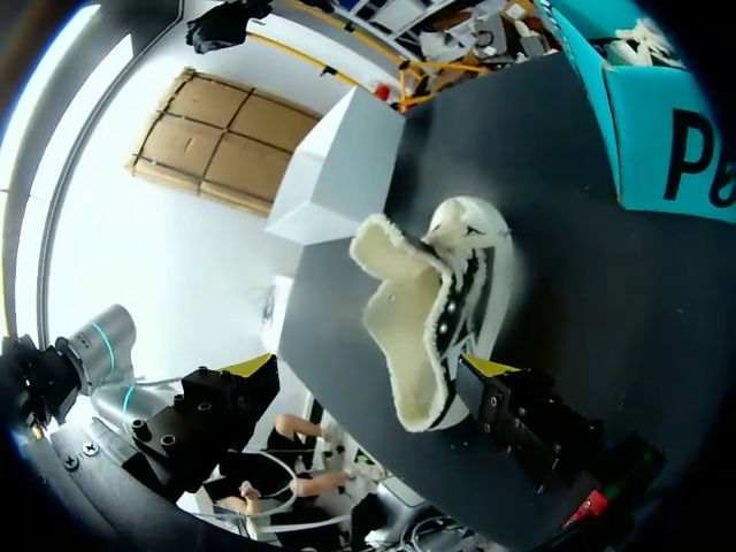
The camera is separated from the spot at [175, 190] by 105.8 centimeters.
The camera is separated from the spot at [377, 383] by 33.8 centimeters.
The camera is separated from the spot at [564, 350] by 15.7 centimeters.
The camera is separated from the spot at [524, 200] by 22.5 centimeters.
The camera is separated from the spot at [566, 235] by 17.9 centimeters.
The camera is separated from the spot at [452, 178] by 32.4 centimeters.
